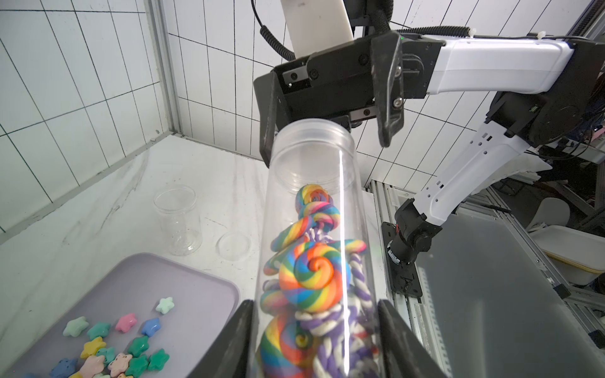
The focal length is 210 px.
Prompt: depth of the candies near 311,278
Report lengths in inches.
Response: 2.8 in

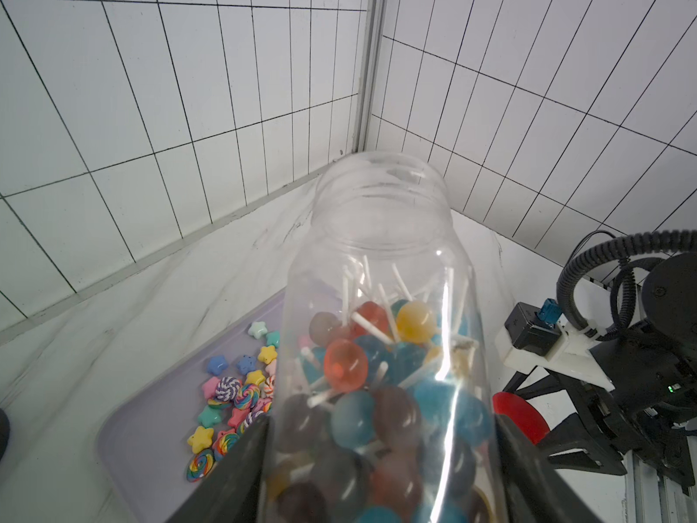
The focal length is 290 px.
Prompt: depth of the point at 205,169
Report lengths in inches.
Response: 20.4 in

